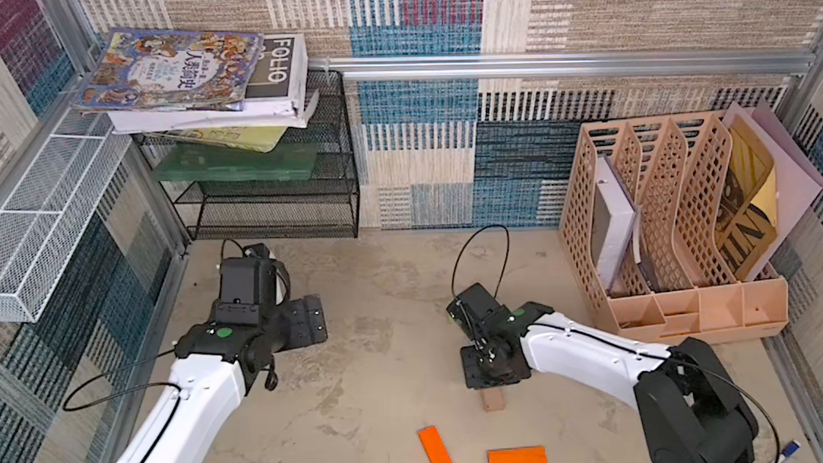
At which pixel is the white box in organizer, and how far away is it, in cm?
(612, 214), 96.3 cm
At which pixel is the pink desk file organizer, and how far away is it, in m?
(650, 257), 1.150 m
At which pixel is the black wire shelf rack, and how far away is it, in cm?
(214, 209), 121.1 cm
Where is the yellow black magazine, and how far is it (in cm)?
(748, 237), 100.3 cm
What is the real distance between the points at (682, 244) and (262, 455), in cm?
90.4
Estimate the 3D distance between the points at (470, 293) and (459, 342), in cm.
27.0
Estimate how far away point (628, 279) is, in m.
1.101
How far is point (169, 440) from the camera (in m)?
0.485
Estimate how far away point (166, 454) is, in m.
0.474
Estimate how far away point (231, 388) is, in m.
0.565
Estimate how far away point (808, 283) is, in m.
1.034
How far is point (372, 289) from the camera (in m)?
1.148
